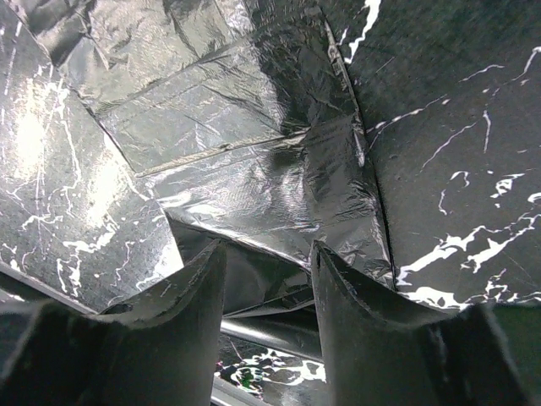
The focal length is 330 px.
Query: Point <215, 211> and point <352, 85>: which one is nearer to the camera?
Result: point <352, 85>
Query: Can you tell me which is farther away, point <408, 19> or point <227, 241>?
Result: point <227, 241>
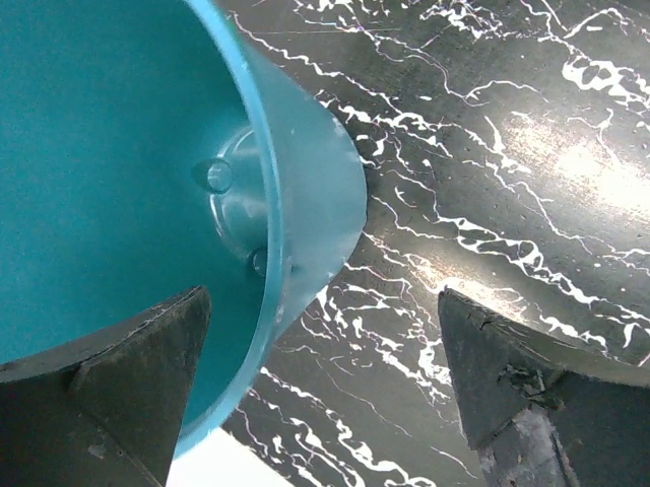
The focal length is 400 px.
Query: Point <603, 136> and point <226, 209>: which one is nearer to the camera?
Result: point <603, 136>
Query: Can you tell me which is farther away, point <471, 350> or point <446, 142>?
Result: point <446, 142>
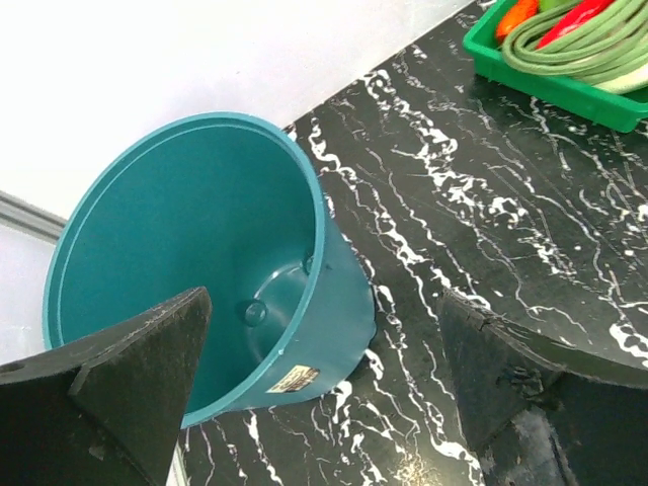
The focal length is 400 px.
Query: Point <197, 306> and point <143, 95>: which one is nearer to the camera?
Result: point <197, 306>
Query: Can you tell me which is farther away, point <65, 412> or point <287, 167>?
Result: point <287, 167>
